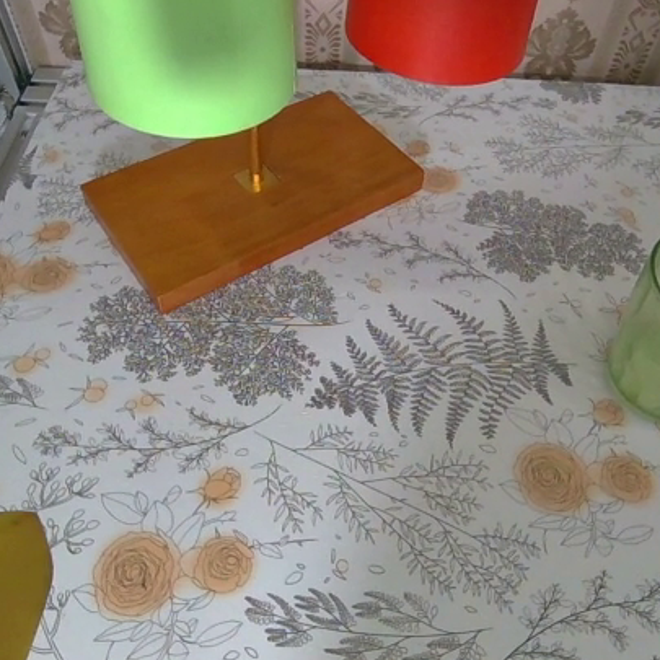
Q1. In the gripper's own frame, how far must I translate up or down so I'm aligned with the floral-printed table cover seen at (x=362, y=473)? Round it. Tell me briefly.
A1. It's 0.16 meters down in the gripper's frame.

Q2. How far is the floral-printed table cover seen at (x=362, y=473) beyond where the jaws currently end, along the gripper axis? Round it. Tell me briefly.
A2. 0.19 meters forward.

